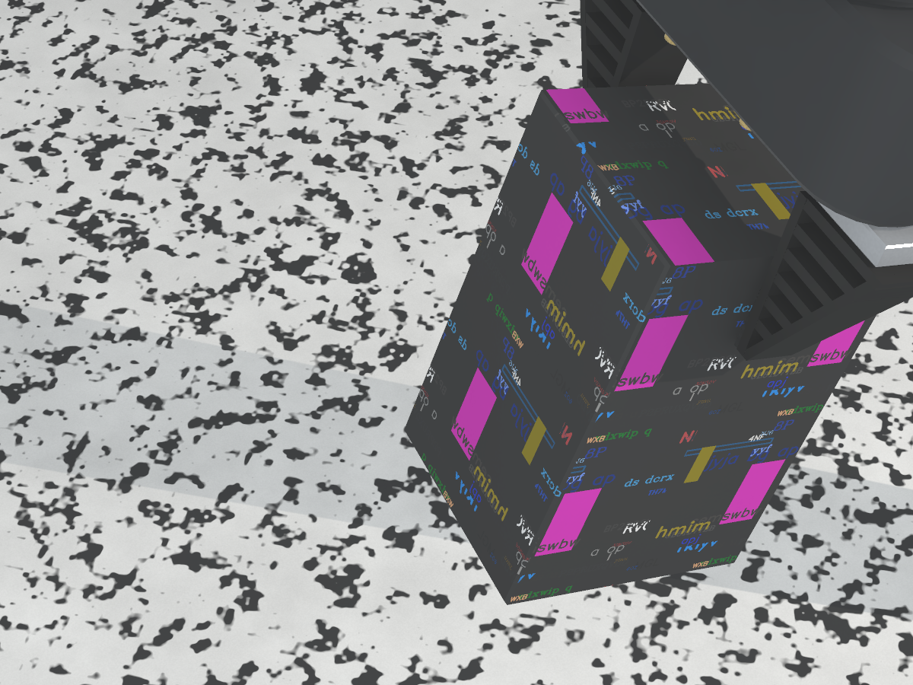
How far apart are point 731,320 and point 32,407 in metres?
0.576

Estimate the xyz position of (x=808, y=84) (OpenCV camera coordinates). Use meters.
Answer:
(0.076, -0.055, 0.457)

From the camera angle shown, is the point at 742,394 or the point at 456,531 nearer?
the point at 742,394

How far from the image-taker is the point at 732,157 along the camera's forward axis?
20.35 inches

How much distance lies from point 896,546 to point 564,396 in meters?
0.477

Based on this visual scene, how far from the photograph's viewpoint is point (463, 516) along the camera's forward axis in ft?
1.845

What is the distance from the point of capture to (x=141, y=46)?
123.0cm

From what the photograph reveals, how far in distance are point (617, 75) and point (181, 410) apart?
1.695 ft

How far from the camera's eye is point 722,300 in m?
0.494

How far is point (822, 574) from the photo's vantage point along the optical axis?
941 millimetres

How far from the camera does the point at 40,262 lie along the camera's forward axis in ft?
3.574

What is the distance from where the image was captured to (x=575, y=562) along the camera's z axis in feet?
1.802

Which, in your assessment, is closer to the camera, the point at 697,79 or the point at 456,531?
the point at 456,531

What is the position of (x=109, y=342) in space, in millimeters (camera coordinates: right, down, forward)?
(-170, 0, 1045)

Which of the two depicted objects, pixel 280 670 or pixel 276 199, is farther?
pixel 276 199

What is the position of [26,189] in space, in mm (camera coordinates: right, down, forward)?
(-229, -82, 1133)

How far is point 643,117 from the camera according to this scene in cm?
51.8

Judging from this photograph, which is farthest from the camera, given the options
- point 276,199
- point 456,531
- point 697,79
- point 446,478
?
point 697,79

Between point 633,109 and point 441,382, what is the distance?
0.094m

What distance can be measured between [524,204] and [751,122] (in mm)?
70

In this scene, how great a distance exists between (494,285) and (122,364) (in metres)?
0.526

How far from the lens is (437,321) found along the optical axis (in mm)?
1060

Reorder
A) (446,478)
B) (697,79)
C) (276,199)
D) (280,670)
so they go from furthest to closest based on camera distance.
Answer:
(697,79)
(276,199)
(280,670)
(446,478)
